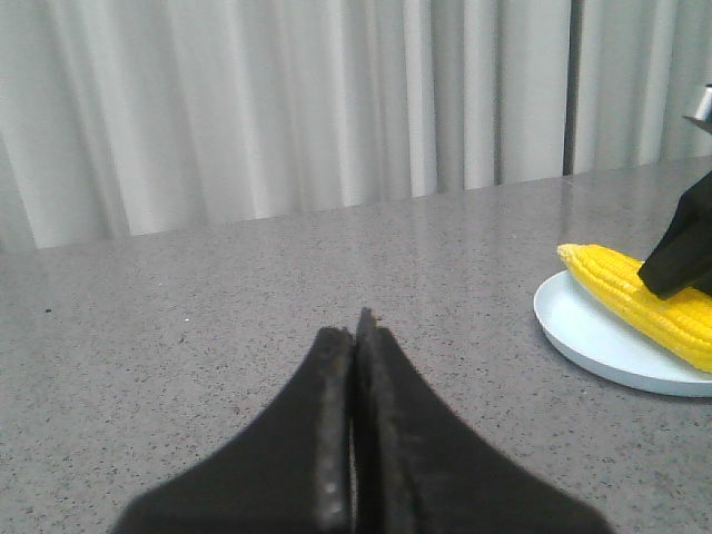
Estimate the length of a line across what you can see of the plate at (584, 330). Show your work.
True size ≈ 13.7 cm
Opposite edges: (536, 292), (680, 395)
Size in pixels = √((680 − 536)² + (395 − 292)²) = 177 px
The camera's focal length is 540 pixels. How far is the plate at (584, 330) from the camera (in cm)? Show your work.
Depth = focal length × true size ÷ size in pixels = 540 × 13.7 ÷ 177 = 41.8 cm
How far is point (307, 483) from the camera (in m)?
0.064
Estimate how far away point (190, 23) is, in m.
0.714
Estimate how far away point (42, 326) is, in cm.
55.1
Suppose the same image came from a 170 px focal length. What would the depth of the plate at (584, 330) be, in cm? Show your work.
Depth = focal length × true size ÷ size in pixels = 170 × 13.7 ÷ 177 = 13.2 cm
